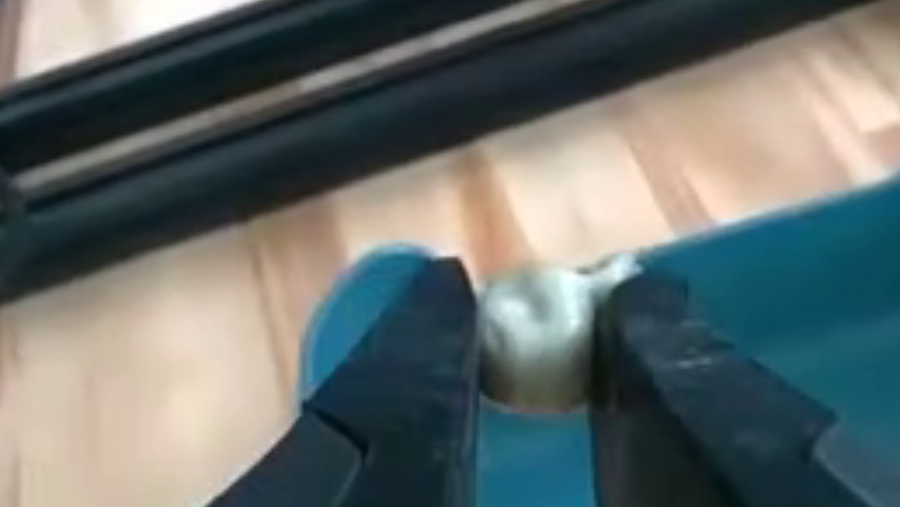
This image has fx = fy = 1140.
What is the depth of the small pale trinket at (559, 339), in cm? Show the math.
Physical size ≈ 1.3 cm
Edge pixels: (559, 269), (559, 411)
Size in the image = 411 − 269 = 142 px
Depth = focal length × physical size / size in the image = 1140 × 1.3 / 142 = 10.4 cm
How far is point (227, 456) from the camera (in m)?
0.26
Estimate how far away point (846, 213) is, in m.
0.23
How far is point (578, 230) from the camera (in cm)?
28.4
